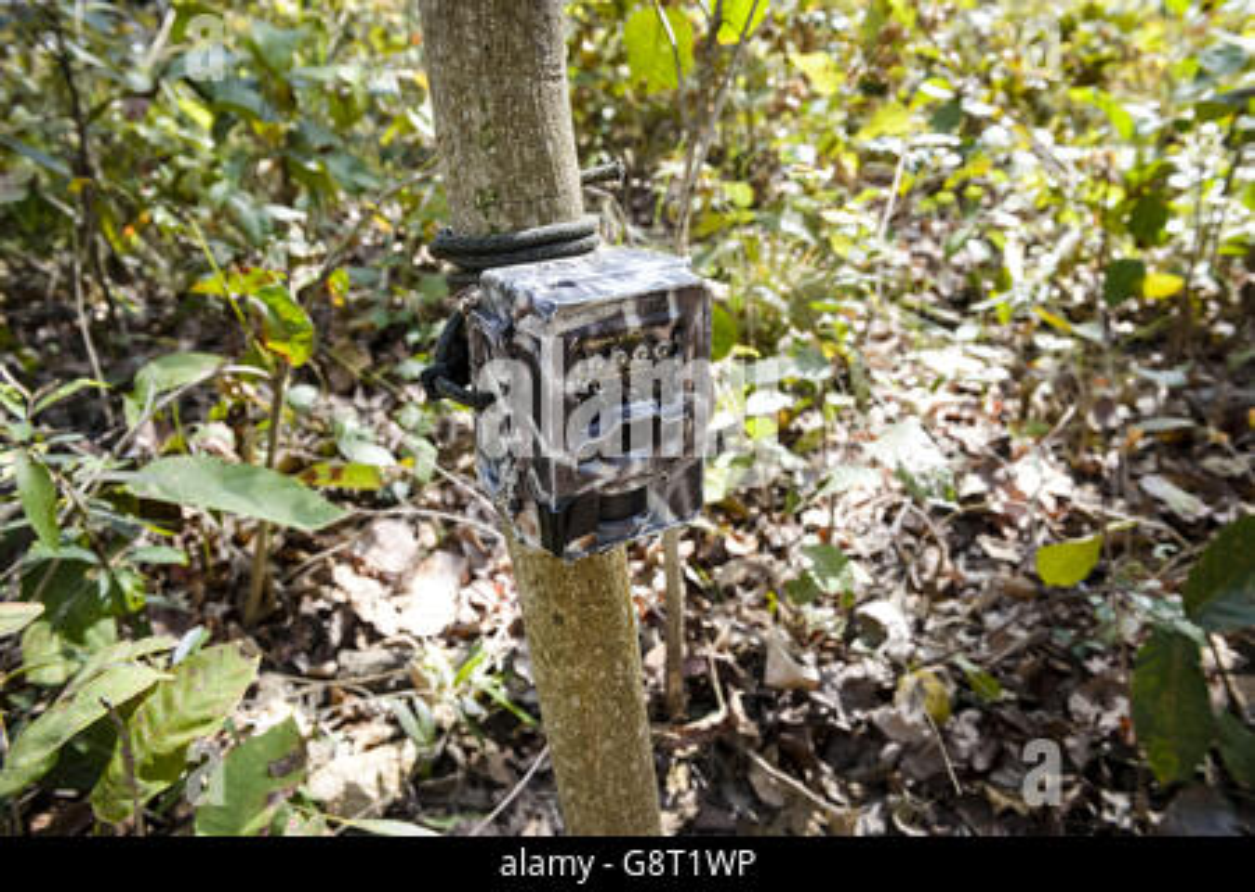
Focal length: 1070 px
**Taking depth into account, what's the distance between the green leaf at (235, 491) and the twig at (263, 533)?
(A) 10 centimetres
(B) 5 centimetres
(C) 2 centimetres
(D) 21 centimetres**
D

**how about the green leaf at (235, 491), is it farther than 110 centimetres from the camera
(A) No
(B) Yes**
A

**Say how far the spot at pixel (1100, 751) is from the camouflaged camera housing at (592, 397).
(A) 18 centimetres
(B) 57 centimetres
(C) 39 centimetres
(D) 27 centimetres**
B

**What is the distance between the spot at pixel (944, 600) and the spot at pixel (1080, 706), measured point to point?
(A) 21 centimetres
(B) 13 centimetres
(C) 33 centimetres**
B

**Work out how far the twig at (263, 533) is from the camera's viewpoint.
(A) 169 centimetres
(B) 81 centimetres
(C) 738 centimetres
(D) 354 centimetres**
B

